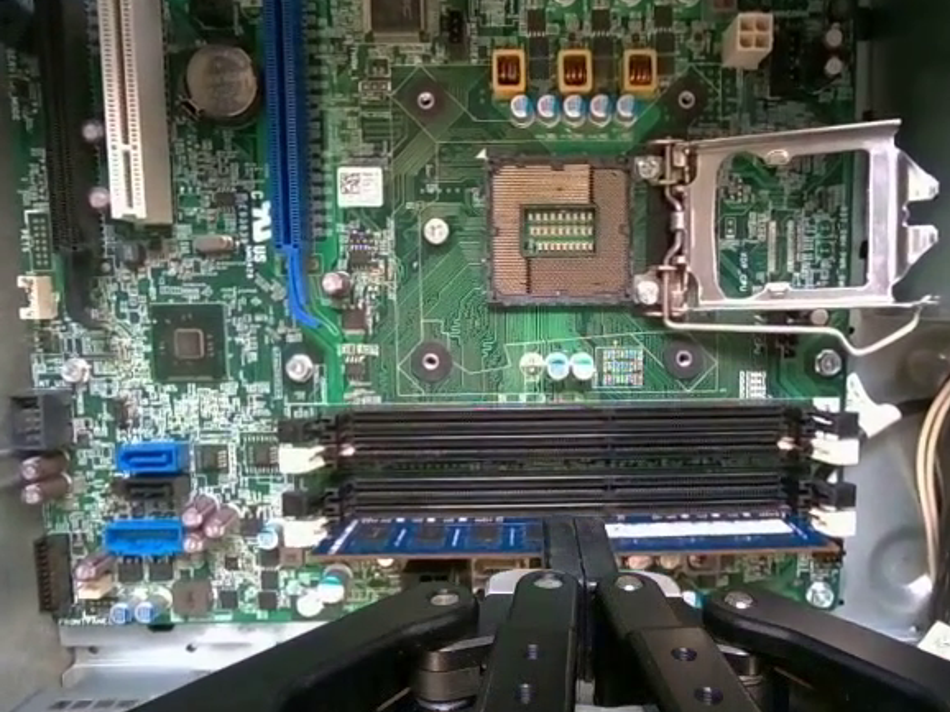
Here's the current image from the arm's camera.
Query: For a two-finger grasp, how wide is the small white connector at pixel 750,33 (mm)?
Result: 13
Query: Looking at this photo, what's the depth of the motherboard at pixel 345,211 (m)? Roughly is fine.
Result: 0.19
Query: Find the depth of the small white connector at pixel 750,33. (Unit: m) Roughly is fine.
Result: 0.17
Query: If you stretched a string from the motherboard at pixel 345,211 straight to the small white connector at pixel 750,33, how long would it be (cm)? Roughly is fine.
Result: 12
